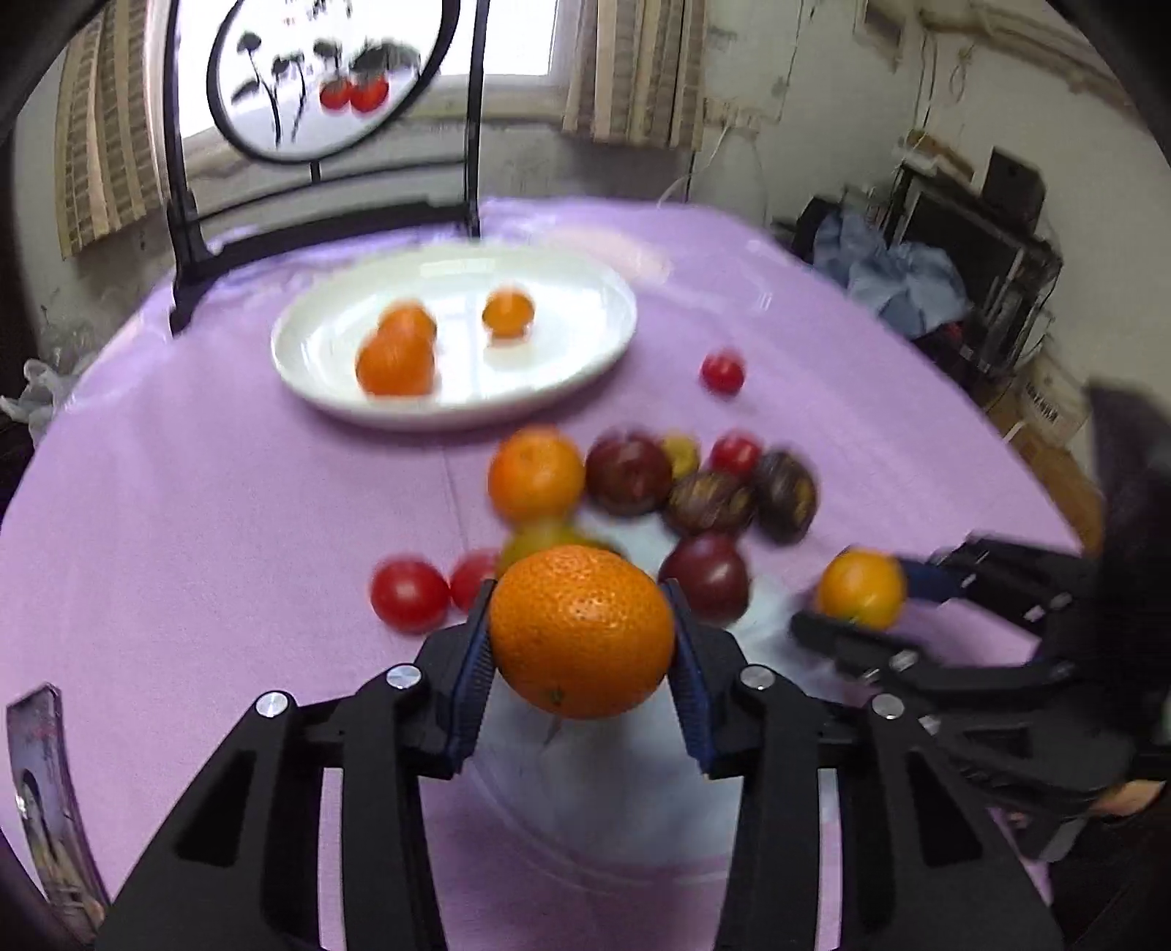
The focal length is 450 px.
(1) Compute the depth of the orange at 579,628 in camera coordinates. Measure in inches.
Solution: Approximately 3.4in
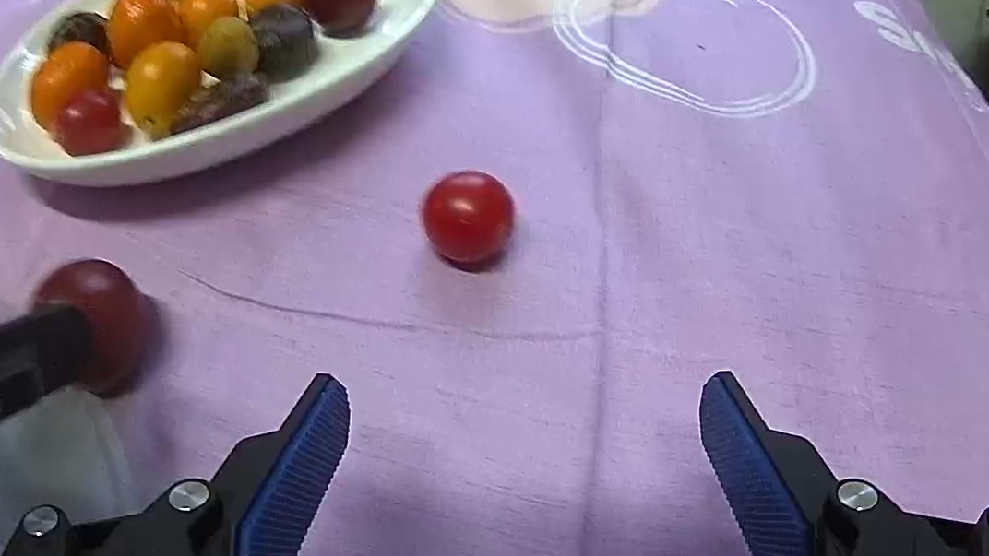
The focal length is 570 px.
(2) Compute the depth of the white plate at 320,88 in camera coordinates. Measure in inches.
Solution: Approximately 7.4in
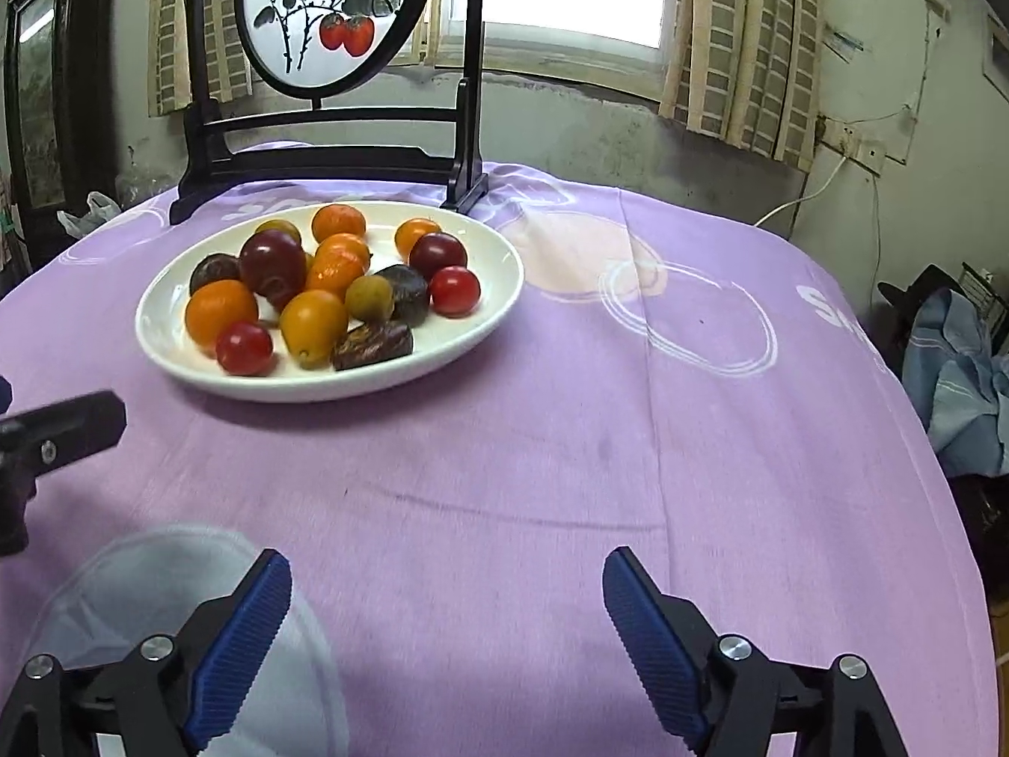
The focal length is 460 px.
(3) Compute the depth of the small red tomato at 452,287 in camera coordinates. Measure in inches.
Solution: Approximately 10.5in
